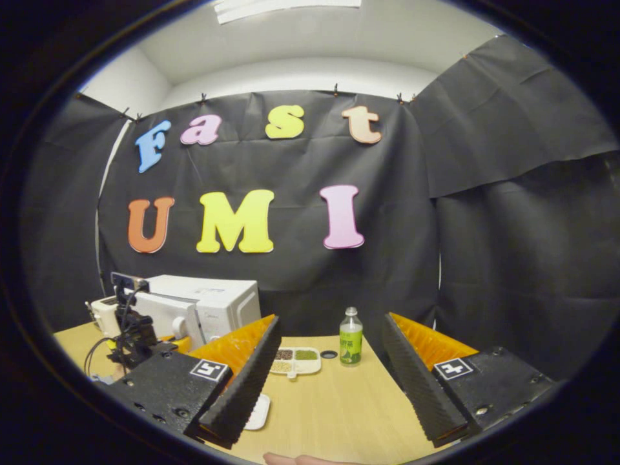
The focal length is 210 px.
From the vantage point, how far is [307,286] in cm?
77.8

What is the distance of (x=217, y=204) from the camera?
83.2 centimetres

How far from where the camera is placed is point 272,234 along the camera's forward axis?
0.81 meters

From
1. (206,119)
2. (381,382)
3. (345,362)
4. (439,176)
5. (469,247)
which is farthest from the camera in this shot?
(206,119)

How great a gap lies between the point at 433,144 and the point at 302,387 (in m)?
1.16

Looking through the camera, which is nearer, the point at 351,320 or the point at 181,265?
the point at 351,320

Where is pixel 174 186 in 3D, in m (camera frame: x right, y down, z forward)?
(-0.652, -0.252, 0.817)

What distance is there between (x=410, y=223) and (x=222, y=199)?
2.669 feet

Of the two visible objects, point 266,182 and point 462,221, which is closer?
point 462,221

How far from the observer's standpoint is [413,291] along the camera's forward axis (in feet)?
2.50

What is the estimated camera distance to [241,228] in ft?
2.68

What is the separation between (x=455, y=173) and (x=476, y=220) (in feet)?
0.79

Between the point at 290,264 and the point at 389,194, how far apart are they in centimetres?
53.4

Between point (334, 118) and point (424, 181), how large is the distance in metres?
0.57

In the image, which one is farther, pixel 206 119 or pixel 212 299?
pixel 206 119

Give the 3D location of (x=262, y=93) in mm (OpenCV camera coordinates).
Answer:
(-287, -894, 907)

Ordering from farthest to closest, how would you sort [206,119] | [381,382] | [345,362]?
[206,119]
[345,362]
[381,382]

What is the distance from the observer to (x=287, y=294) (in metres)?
0.77

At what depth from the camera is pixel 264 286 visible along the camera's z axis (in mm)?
777

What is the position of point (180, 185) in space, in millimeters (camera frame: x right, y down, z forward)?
(-618, -253, 822)

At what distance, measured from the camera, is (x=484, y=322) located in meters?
0.46

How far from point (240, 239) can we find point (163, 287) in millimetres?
390

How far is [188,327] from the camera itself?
0.38 meters
